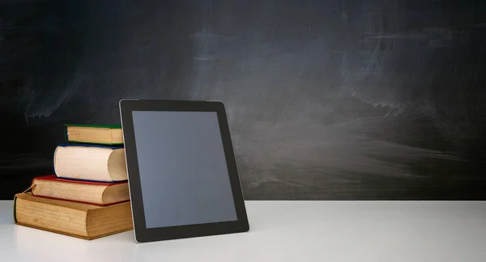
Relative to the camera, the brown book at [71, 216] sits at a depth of 135 cm.
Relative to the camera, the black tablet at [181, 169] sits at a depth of 139 cm.
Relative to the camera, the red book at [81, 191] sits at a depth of 139 cm.
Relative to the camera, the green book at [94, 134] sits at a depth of 140 cm.
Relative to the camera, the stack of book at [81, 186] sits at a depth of 139 cm.
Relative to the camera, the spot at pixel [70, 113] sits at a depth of 184 cm.
